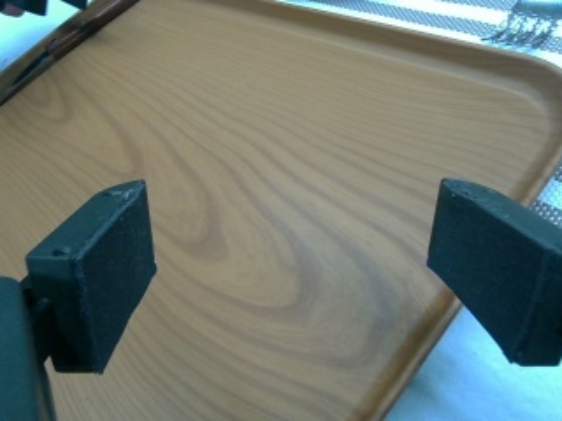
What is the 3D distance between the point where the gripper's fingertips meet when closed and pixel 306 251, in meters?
0.047

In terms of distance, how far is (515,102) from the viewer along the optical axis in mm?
170

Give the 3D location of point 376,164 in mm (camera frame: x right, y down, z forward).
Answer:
(42, -21, 172)

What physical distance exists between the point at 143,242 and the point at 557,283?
0.286 feet

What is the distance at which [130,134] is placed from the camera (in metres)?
0.233

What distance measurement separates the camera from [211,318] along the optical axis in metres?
0.153

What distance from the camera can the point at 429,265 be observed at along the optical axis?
119 mm

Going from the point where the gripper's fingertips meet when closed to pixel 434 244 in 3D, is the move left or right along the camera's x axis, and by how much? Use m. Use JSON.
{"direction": "right", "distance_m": 0.039}

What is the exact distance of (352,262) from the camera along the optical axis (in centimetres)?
15.0

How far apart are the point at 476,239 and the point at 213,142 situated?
0.151 metres

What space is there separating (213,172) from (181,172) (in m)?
0.019

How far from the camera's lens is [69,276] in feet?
0.218

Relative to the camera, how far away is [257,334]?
0.145 metres

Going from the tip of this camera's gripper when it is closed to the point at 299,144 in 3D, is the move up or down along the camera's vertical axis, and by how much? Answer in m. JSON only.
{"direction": "up", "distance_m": 0.039}

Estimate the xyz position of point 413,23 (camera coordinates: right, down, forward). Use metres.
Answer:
(0.076, -0.107, 0.221)

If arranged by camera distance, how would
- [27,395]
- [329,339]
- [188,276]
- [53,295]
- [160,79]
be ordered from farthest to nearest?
1. [160,79]
2. [188,276]
3. [329,339]
4. [53,295]
5. [27,395]

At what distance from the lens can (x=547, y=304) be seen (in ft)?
0.234

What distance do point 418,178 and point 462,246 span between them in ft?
0.238

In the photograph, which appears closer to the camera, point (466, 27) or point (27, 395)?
point (27, 395)

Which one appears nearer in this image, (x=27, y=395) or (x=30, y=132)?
(x=27, y=395)

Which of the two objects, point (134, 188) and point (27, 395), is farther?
point (134, 188)

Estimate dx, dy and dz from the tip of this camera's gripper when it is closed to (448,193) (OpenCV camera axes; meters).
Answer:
(0.038, -0.011, -0.015)

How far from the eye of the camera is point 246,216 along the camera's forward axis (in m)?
0.175

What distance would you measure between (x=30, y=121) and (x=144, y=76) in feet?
0.314

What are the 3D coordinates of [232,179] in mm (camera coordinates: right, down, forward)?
(-24, -15, 189)

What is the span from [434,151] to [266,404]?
0.400ft

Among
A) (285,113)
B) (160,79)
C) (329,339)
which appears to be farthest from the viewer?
(160,79)
